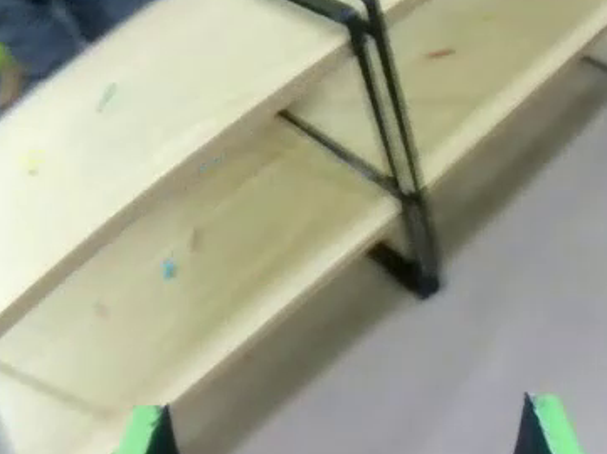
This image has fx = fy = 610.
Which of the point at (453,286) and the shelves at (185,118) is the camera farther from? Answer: point at (453,286)
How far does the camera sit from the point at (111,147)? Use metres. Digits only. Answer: 0.378
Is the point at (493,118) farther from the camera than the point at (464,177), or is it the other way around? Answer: point at (464,177)
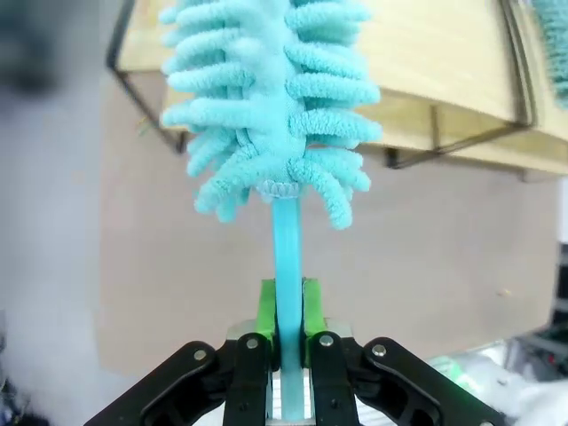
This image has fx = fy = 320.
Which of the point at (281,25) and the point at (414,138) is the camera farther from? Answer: point at (414,138)
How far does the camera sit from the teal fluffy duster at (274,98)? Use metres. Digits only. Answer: 0.090
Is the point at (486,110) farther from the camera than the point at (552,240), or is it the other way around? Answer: point at (552,240)
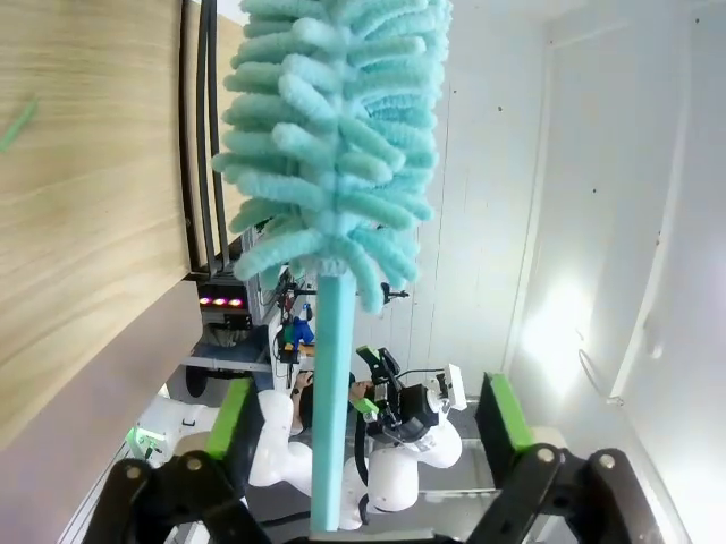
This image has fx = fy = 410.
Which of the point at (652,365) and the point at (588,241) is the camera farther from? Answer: point at (588,241)
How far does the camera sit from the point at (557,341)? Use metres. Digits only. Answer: 2.845
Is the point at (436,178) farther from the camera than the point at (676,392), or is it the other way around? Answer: point at (436,178)
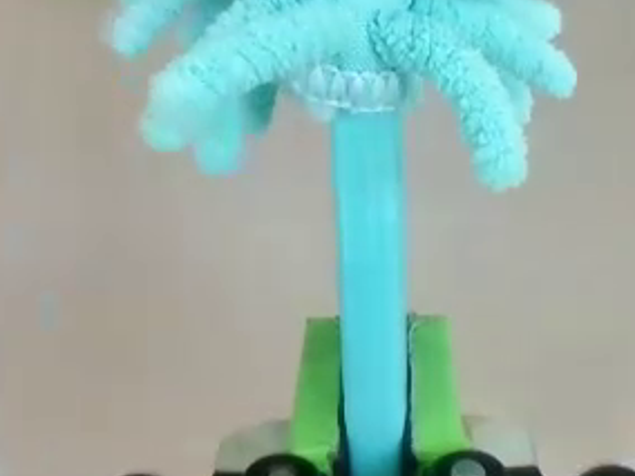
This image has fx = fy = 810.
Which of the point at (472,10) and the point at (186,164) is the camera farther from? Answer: point at (186,164)
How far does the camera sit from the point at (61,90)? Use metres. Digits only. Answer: 0.552
